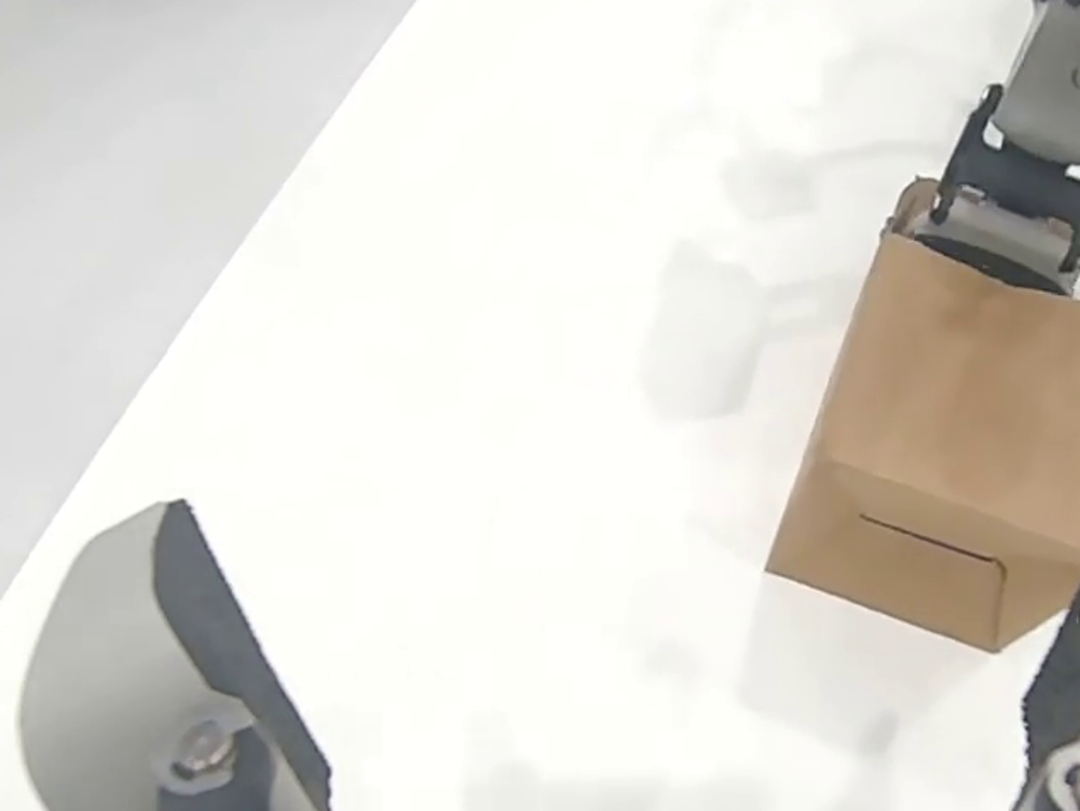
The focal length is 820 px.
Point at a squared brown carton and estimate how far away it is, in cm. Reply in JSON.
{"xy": [987, 422], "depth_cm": 20.4}
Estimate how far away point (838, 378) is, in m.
0.211
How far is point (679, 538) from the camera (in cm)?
27.6
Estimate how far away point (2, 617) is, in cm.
25.6
